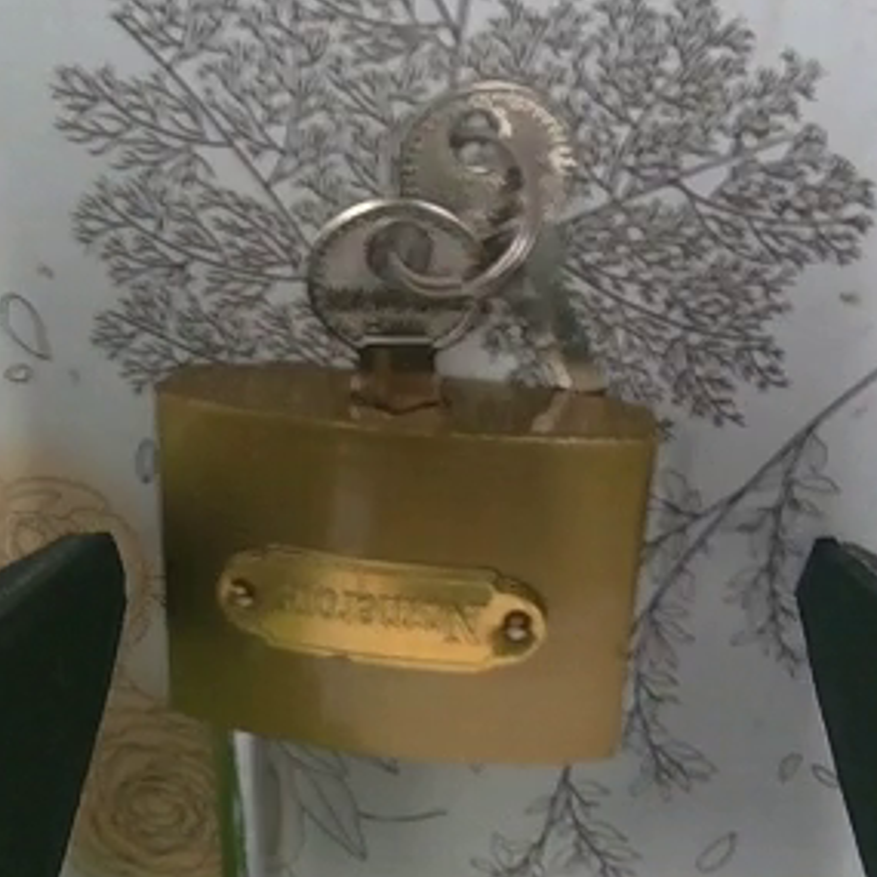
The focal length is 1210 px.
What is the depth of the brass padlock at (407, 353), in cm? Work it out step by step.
True span ~ 7.3 cm
Endpoints: (407, 133), (407, 758)
Apparent span = 758 - 133 = 625 px
Distance from the camera = focal length * true span / apparent span = 1210 * 7.3 / 625 = 14.1 cm
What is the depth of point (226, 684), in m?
0.15
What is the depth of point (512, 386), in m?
0.14
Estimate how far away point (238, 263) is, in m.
0.14
